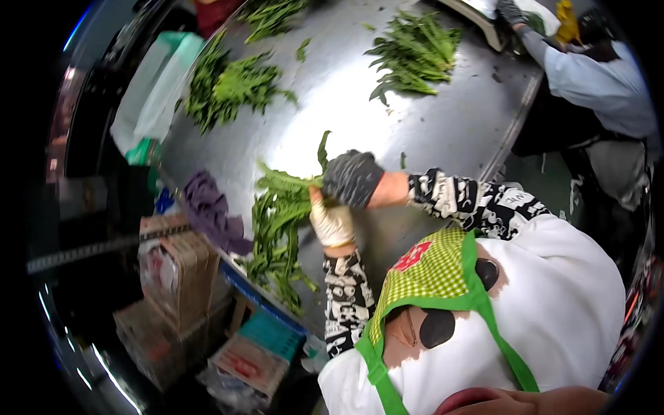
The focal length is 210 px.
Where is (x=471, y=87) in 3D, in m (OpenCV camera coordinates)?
(0.339, -0.326, 0.417)

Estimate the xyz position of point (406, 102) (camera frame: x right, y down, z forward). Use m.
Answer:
(0.154, -0.266, 0.462)

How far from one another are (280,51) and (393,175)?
52.0 centimetres

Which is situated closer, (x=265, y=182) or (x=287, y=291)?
(x=265, y=182)

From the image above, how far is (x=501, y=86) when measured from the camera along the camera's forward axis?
397mm

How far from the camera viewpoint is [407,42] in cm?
38.5

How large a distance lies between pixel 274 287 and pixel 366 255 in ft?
0.922

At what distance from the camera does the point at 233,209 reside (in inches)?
22.15

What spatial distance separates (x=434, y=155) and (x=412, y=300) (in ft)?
1.184

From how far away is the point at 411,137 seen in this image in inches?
18.49

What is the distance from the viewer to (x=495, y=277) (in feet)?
0.582

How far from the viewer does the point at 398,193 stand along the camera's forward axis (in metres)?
0.321

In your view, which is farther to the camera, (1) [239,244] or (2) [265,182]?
(1) [239,244]

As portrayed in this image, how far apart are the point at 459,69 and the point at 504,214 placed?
0.430 meters

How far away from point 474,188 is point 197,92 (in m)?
0.740

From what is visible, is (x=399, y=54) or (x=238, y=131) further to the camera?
(x=238, y=131)

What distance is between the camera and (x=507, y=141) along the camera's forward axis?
0.411m

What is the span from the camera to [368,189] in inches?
12.48

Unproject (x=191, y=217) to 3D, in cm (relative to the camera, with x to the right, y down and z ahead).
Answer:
(-46.0, 2.1, 52.1)

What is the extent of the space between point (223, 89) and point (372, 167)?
19.60 inches

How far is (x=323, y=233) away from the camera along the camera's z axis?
1.212 ft
